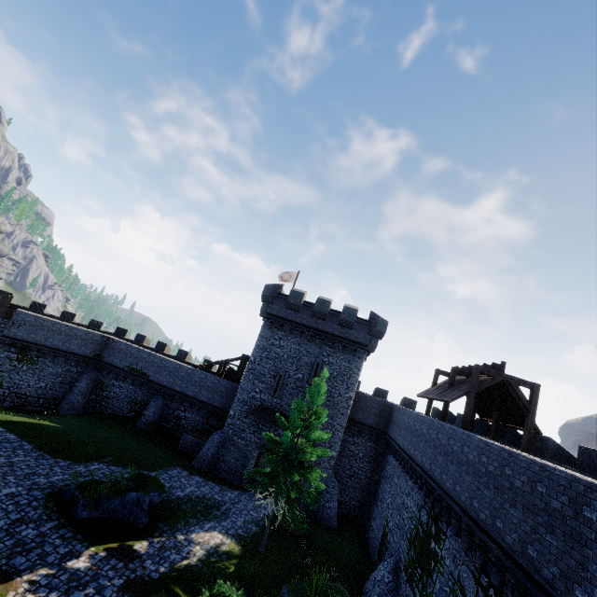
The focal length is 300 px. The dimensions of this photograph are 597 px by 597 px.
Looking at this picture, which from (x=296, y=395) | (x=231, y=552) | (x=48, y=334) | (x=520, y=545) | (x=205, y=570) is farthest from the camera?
(x=48, y=334)

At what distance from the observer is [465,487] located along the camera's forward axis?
11.2 m

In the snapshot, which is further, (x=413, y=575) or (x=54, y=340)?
(x=54, y=340)

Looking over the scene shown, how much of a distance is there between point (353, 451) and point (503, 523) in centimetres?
1990

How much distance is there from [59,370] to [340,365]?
1132 inches

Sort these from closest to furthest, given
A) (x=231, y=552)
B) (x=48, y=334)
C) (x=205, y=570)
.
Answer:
1. (x=205, y=570)
2. (x=231, y=552)
3. (x=48, y=334)

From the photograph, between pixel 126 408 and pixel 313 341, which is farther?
pixel 126 408

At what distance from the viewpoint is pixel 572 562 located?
20.8 feet

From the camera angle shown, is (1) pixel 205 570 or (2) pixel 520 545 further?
(1) pixel 205 570

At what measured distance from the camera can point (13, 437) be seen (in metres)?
19.4

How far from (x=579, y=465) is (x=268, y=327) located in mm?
21713

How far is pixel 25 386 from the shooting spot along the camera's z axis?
1152 inches

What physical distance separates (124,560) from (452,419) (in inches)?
955

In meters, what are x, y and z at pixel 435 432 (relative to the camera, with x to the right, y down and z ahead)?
(7.18, 7.03, 15.68)

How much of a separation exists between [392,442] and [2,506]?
23185 millimetres

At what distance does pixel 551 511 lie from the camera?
23.7ft

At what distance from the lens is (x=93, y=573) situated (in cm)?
1193

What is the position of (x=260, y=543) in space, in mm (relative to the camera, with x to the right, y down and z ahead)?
(-2157, 13984, 17047)

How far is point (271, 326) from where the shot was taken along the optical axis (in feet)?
91.4

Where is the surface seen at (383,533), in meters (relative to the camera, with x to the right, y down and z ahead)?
(5.83, 16.01, 20.38)

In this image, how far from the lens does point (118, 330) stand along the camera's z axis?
3712cm

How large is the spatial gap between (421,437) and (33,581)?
59.8 ft

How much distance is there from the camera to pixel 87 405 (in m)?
31.5
